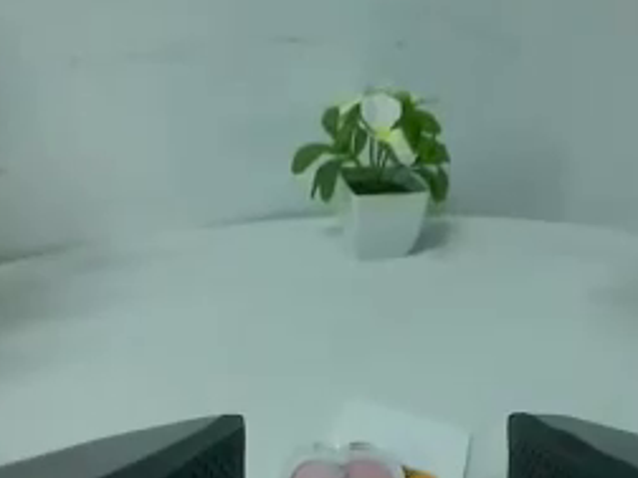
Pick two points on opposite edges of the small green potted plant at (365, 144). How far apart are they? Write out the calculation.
True span ≈ 12.3 cm
Edge pixels: (334, 104), (422, 218)
Span in pixels = sqrt((422 - 334)^2 + (218 - 104)^2) = 144 px
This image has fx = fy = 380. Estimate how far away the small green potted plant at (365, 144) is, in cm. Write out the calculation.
Depth = focal length * true span / span in pixels = 380 * 12.3 / 144 = 32.5 cm
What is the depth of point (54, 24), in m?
0.224
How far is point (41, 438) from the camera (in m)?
0.155
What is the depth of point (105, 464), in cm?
5.2
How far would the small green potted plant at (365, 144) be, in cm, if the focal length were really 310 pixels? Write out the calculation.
Depth = focal length * true span / span in pixels = 310 * 12.3 / 144 = 26.5 cm
